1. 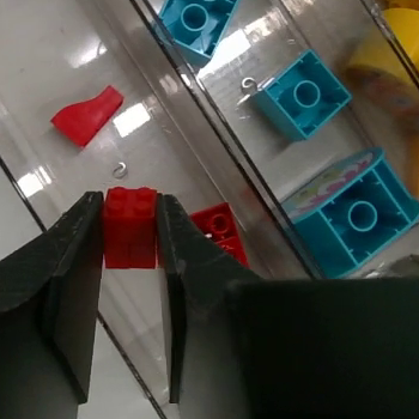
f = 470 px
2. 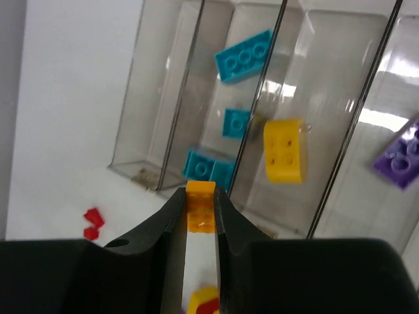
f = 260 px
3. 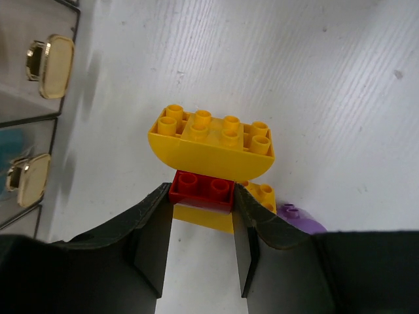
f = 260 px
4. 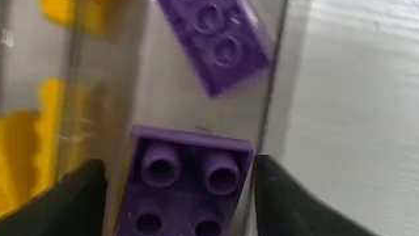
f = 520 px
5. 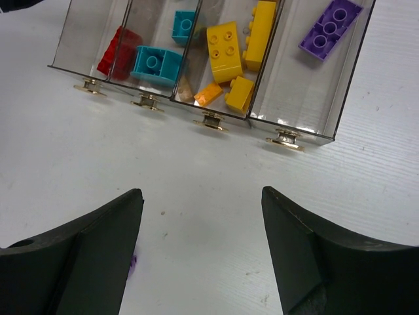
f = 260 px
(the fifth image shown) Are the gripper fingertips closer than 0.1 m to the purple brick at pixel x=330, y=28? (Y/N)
N

